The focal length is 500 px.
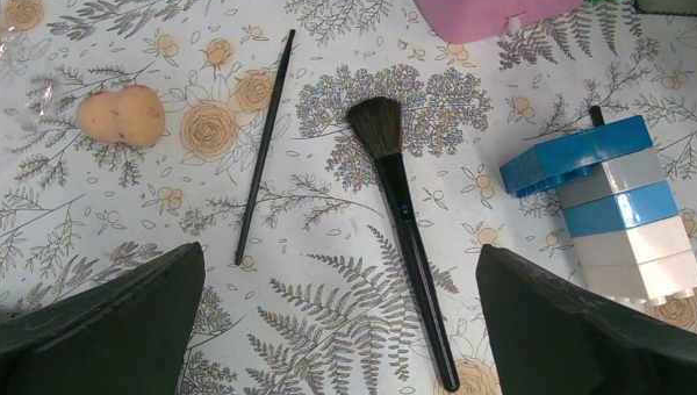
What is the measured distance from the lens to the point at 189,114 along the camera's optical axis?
13.29 inches

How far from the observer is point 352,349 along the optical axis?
0.315 meters

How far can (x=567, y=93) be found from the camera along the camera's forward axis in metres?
0.343

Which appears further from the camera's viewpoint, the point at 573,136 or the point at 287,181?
the point at 287,181

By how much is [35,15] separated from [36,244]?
163 millimetres

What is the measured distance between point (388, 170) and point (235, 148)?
0.340ft

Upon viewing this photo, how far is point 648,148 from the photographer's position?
27.1cm

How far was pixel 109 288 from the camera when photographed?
0.340 feet

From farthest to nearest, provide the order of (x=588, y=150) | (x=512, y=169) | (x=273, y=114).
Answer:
(x=273, y=114) > (x=512, y=169) > (x=588, y=150)

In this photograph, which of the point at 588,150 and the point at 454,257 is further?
the point at 454,257

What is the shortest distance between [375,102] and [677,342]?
0.865 ft

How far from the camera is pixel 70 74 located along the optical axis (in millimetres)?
341

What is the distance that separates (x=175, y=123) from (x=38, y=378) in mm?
286

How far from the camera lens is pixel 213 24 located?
34.8 cm

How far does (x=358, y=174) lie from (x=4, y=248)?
23.7cm

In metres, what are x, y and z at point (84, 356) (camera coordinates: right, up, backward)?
(-0.044, -0.027, -0.083)

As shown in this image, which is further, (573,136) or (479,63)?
(479,63)

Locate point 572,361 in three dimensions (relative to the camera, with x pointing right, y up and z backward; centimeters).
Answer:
(4.0, -2.9, -8.8)

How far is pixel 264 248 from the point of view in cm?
32.4

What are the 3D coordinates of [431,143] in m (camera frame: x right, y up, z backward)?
(0.056, 0.036, -0.336)

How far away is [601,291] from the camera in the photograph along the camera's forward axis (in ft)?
1.013

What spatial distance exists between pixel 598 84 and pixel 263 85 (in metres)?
0.232

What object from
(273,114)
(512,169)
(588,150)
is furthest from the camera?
(273,114)
